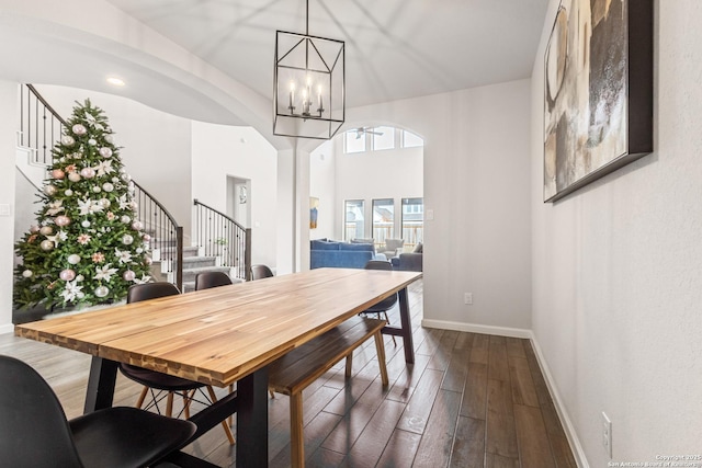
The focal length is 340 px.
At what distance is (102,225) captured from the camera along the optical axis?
13.2 ft

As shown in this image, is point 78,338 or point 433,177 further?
point 433,177

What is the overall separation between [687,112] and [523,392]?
2031 mm

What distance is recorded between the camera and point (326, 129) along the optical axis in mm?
4527

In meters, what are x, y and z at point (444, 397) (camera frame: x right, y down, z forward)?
(0.60, 1.05, 2.17)

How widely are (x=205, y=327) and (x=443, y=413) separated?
1.49 m

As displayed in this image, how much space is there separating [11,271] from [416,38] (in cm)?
459

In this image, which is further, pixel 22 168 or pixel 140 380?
pixel 22 168

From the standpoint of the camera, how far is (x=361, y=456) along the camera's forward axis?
1.59 meters

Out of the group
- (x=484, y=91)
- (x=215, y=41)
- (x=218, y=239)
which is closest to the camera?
(x=215, y=41)

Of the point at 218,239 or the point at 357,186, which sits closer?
the point at 218,239

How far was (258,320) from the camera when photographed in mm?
1297

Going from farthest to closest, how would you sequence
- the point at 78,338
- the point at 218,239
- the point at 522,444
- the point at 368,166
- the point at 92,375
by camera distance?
the point at 368,166 → the point at 218,239 → the point at 522,444 → the point at 92,375 → the point at 78,338

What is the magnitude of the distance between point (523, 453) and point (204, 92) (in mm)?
3852

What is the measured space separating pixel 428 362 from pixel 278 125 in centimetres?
331

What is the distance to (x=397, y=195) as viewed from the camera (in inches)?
415

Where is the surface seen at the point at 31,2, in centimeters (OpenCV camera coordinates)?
(-195, -141, 206)

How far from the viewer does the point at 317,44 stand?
114 inches

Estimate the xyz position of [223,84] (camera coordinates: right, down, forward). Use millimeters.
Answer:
(-1304, -1522, 3436)

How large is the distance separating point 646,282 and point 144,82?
4.07 metres

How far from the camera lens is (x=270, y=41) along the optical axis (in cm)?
283

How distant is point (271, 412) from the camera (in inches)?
77.8

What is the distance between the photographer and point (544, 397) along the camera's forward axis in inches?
85.2
